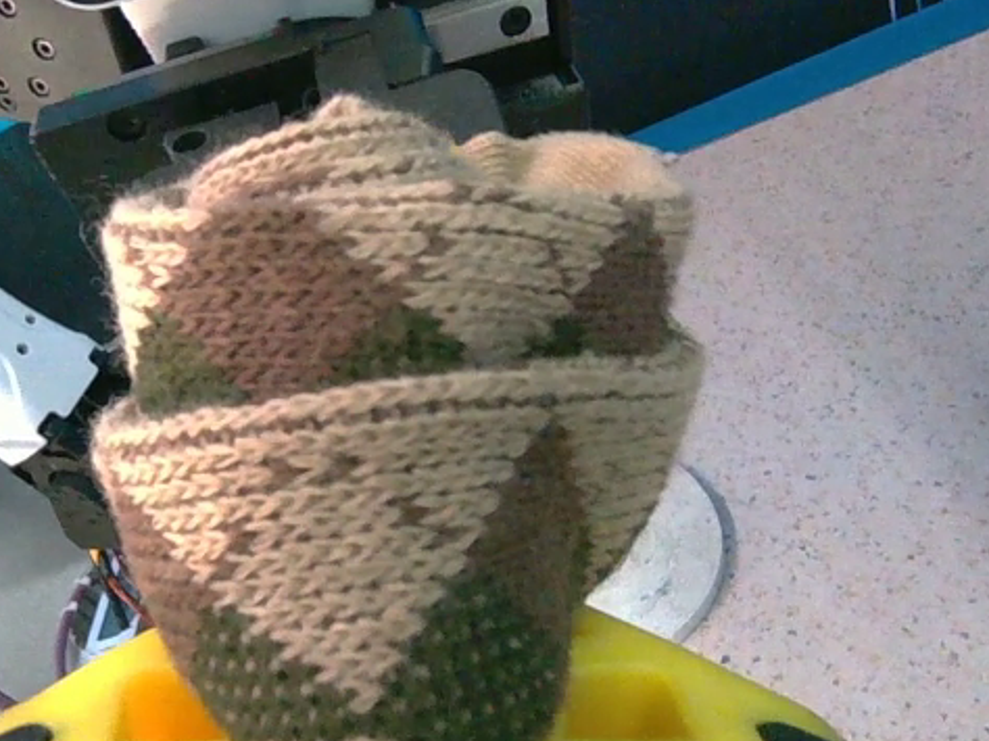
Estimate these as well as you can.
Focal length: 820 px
Report the horizontal and vertical correction that brings the gripper in line with the tan sock at (391, 447). Use centimetres.
Answer:
left 0.1 cm and up 4.1 cm
